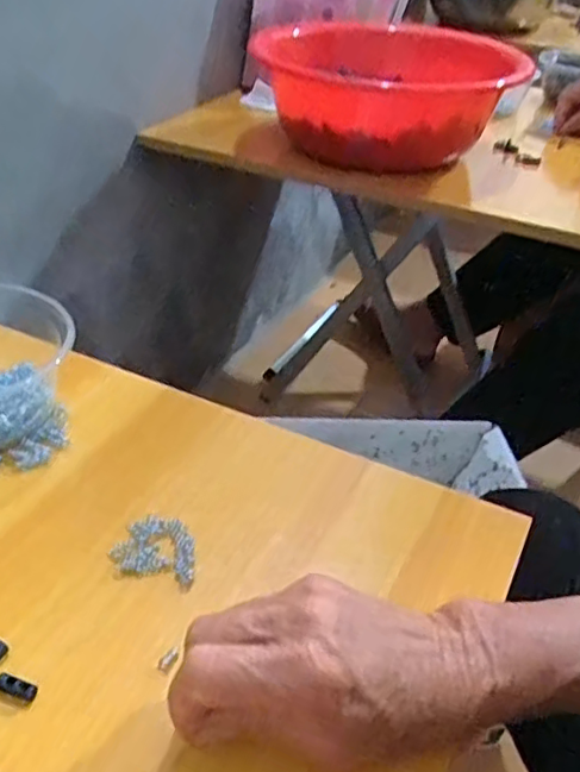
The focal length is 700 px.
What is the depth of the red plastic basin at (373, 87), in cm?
87.8
